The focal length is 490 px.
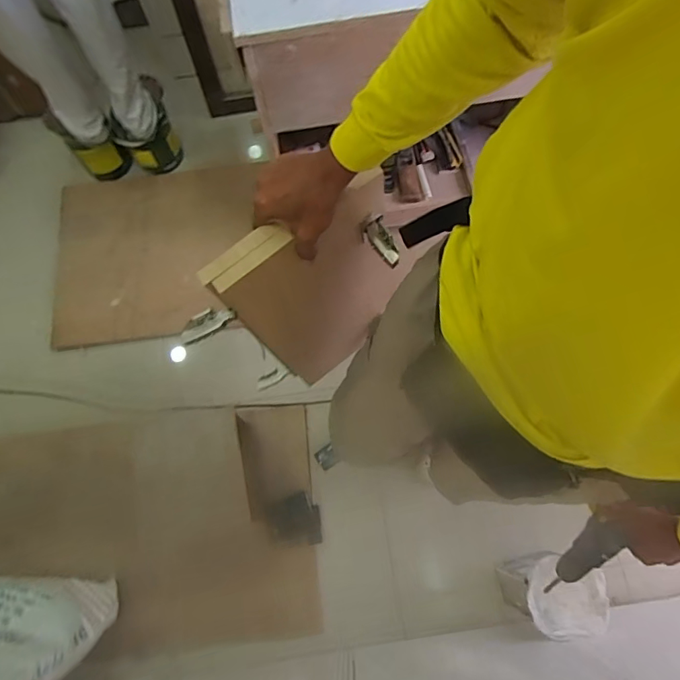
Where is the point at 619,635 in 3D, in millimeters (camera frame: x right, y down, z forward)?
(559, 593, 965)

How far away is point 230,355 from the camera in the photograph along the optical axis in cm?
137.1

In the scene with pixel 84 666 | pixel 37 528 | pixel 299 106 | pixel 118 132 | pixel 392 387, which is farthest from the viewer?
pixel 118 132

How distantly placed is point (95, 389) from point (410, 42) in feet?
4.446

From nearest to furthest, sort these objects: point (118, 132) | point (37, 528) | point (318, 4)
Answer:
point (318, 4) → point (37, 528) → point (118, 132)

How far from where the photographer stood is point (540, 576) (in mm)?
1057

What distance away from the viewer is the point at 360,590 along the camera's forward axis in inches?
48.78

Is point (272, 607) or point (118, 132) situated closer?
point (272, 607)

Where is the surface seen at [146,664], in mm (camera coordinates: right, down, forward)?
(-453, 760, 1129)

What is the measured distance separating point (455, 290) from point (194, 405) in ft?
3.620

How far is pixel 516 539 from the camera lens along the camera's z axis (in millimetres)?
1320

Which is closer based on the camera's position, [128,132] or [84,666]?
[84,666]

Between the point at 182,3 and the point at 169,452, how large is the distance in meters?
1.308

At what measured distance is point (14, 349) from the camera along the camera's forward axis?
1.578 m

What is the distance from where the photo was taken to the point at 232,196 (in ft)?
5.335

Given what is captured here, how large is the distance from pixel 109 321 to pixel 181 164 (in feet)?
2.053

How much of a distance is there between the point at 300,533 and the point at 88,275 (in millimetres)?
1044

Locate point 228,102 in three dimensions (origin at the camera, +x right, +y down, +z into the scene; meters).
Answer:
(-0.396, -0.842, 1.735)

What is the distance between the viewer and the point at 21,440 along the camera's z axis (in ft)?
4.609

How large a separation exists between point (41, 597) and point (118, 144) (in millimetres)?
1283

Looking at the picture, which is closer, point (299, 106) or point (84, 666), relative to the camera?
point (299, 106)

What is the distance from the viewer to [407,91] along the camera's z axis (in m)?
0.444

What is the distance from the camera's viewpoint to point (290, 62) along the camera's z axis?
89.2cm
